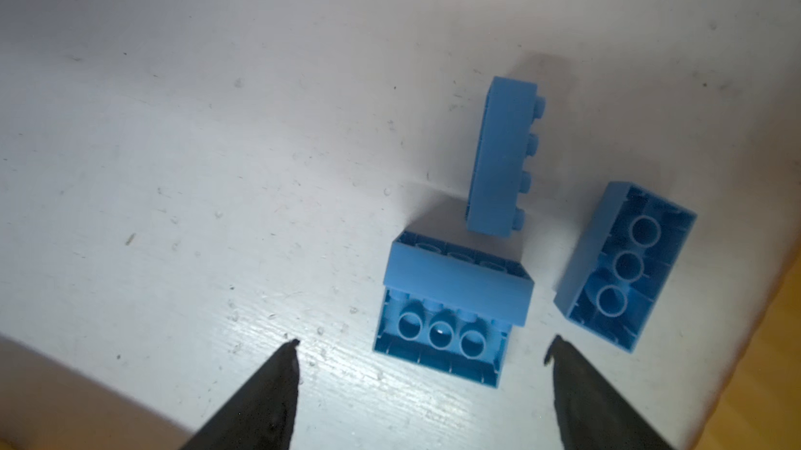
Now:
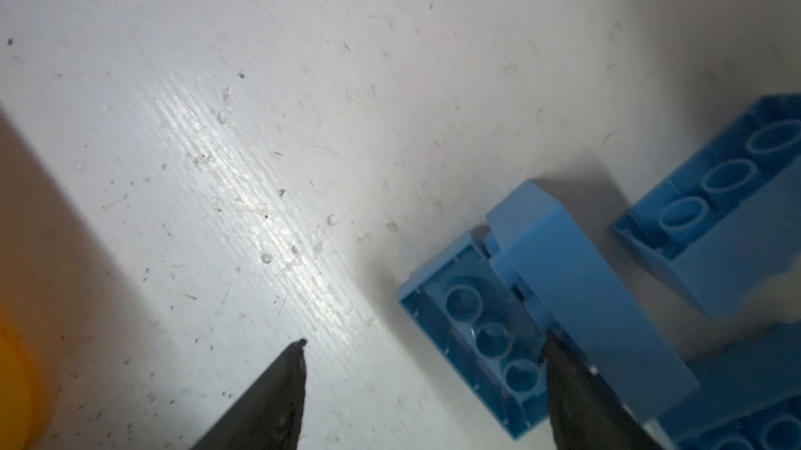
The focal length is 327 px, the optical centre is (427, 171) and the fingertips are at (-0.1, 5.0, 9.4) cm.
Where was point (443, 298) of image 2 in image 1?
[397, 329]
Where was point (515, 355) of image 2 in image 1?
[463, 332]
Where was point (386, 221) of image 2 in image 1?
[348, 309]
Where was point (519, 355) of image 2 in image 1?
[465, 330]
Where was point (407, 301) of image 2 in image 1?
[378, 345]
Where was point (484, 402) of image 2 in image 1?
[460, 376]
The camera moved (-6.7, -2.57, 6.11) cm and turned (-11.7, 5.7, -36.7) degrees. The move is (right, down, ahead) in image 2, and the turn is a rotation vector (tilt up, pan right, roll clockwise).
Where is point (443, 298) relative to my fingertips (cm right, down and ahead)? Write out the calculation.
In image 1: (397, 329)
Lens distortion: small
With the camera's turn undone = (397, 329) rotated by (11.7, -5.7, 36.7) degrees = (303, 204)
Parallax in x = 303 - 443 = -140 px
Pixels from centre = 303 - 427 = -124 px
Depth = (focal length * move right - pixels from centre * move ahead) / parallax = (327 * (-6.7) - (-124) * 6.11) / (-140) = (-2190.9 - (-757.64)) / (-140) = -1433.26 / (-140) = 10.2 cm
Right of the camera ~ 0.5 cm
Down from the camera ~ 3.7 cm
From the fingertips = (right, down, depth) - fingertips = (0.5, 3.7, 10.2) - (-0.1, 5.0, 9.4) = (0.6, -1.3, 0.8) cm
Between the fingers? maybe
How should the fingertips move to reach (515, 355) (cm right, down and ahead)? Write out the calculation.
In image 1: (463, 332)
Lens distortion: small
With the camera's turn undone = (463, 332) rotated by (11.7, -5.7, 36.7) degrees = (354, 241)
Parallax in x = 354 - 515 = -161 px
Pixels from centre = 354 - 427 = -73 px
Depth = (focal length * move right - pixels from centre * move ahead) / parallax = (327 * (-6.7) - (-73) * 6.11) / (-161) = (-2190.9 - (-446.03)) / (-161) = -1744.87 / (-161) = 10.8 cm
Right of the camera ~ 2.9 cm
Down from the camera ~ 5.7 cm
From the fingertips = (right, down, depth) - fingertips = (2.9, 5.7, 10.8) - (-0.1, 5.0, 9.4) = (3.0, 0.7, 1.4) cm
Between the fingers? maybe
